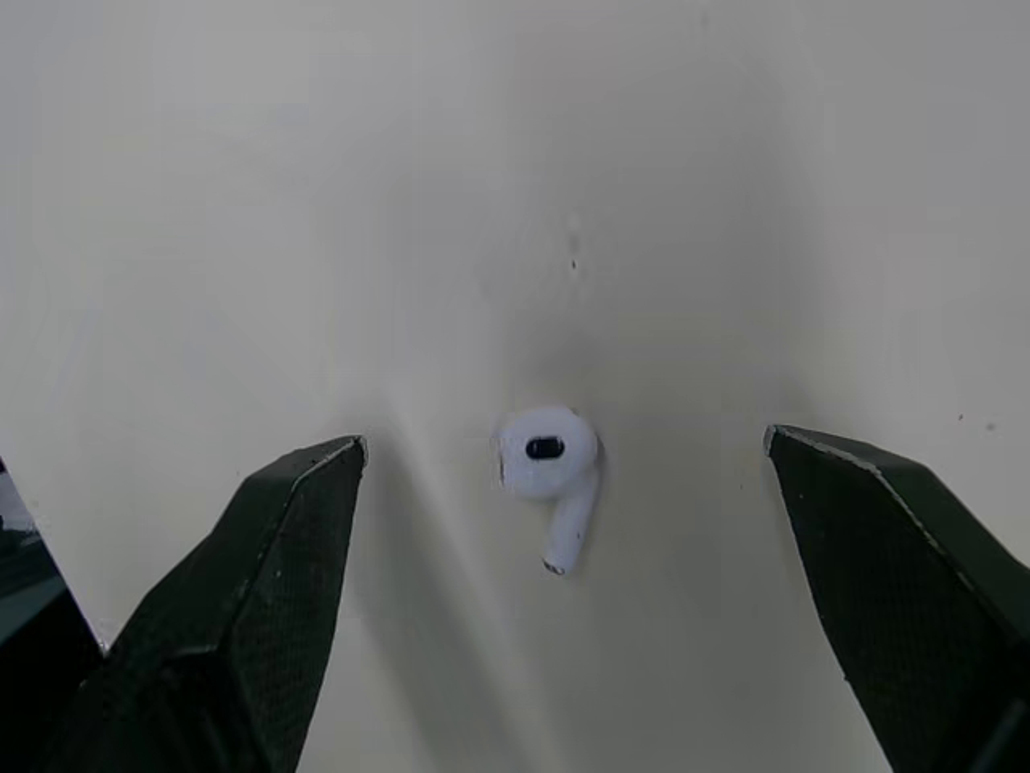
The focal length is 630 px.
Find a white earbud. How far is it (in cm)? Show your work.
Pixel: (549, 446)
Opposite edges: (546, 408), (554, 572)
Apparent span = √((554 − 546)² + (572 − 408)²) = 164 px
Physical span ≈ 3.1 cm
Distance from the camera = focal length × physical span ÷ apparent span = 630 × 3.1 ÷ 164 = 11.9 cm
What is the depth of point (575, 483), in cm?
11.4
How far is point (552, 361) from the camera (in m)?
0.11
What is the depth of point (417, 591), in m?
0.12
